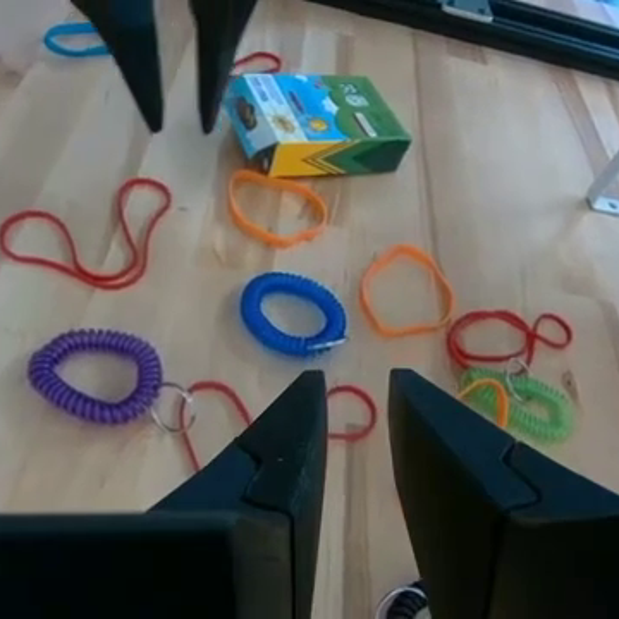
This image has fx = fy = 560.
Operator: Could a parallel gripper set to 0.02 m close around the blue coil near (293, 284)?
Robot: no
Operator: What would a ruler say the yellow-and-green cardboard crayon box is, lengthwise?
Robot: approx. 0.108 m
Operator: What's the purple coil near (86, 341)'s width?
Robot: approx. 0.056 m
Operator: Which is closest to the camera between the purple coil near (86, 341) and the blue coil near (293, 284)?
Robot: the purple coil
